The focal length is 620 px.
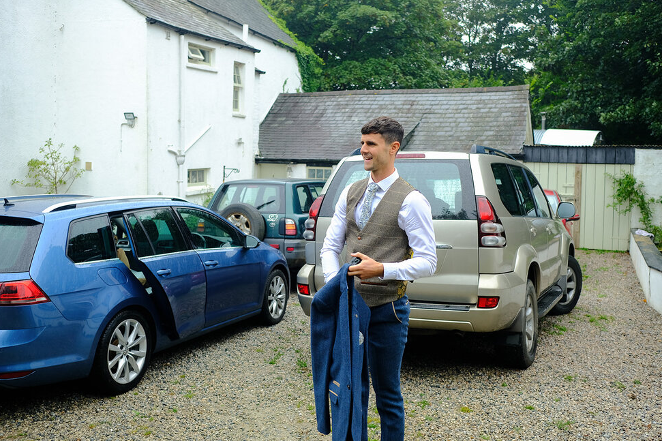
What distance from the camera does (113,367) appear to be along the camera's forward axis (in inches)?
200

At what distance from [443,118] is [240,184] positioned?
10.7 m

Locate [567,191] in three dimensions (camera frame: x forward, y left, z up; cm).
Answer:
(1622, -620, 77)

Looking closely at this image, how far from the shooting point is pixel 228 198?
10.3 meters

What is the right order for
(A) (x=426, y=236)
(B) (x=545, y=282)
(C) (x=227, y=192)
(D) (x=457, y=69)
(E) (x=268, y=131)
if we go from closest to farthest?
(A) (x=426, y=236) → (B) (x=545, y=282) → (C) (x=227, y=192) → (E) (x=268, y=131) → (D) (x=457, y=69)

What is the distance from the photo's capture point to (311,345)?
129 inches

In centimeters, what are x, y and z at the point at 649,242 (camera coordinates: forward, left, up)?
(1260, -648, -46)

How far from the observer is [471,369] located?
5.88 meters

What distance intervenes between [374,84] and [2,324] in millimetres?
28527

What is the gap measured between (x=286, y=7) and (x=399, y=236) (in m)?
30.8

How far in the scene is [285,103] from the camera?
22.9 metres

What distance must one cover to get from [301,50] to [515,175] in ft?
68.6

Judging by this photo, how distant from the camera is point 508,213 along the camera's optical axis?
5482 millimetres

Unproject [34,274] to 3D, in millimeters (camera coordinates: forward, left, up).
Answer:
(4441, 2124, -386)

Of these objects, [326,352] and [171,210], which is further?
[171,210]

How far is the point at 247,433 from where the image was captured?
437cm

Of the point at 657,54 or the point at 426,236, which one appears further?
the point at 657,54

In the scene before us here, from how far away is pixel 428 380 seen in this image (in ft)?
18.2

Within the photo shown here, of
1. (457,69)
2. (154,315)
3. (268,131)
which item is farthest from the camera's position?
(457,69)

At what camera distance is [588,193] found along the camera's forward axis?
1605cm

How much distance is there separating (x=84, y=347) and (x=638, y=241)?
11.6 m

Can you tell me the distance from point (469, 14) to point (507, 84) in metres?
6.45

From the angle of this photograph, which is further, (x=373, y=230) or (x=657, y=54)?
(x=657, y=54)
